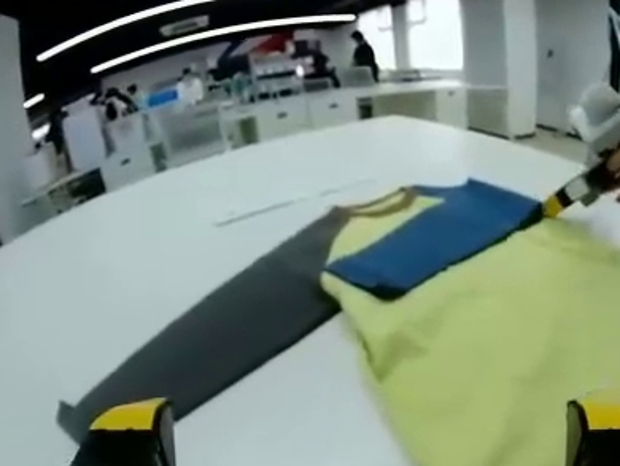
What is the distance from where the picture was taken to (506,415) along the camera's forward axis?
0.546ft

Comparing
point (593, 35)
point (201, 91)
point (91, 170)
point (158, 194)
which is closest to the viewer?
point (158, 194)

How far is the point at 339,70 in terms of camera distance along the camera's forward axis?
3960 millimetres

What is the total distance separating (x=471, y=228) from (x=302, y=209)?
0.853ft

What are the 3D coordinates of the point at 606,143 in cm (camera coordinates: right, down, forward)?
(32.4, -11.3, 26.1)

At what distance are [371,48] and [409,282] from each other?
16.137 feet

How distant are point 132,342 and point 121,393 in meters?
0.07

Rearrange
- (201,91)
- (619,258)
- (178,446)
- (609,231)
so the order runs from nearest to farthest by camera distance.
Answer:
(178,446) → (619,258) → (609,231) → (201,91)

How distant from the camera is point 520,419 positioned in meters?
0.16

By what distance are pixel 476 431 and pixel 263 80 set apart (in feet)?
20.29

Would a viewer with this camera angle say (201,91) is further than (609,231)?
Yes

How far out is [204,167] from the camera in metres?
0.93

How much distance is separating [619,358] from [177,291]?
0.46m

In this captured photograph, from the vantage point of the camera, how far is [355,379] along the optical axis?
0.23 metres

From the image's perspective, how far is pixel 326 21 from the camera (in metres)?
6.08

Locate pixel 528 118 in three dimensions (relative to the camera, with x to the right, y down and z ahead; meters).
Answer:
(2.828, -1.624, 3.649)

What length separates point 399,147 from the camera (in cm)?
78.5

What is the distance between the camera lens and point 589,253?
29.3 cm

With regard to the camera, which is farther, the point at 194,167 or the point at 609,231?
the point at 194,167

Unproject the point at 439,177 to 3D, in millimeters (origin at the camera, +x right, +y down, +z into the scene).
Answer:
(229, -104, 570)

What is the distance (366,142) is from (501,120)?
12.095 ft

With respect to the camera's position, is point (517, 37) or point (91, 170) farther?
point (517, 37)

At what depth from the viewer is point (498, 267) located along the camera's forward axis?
0.31 meters
